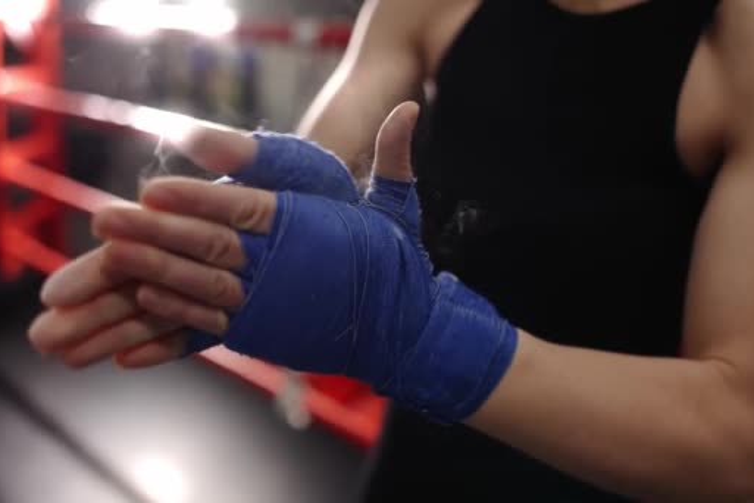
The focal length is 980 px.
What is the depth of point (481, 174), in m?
0.688
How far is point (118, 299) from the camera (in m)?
0.496
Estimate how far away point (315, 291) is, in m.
0.497
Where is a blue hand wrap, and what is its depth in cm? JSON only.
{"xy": [368, 303], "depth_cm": 51.6}
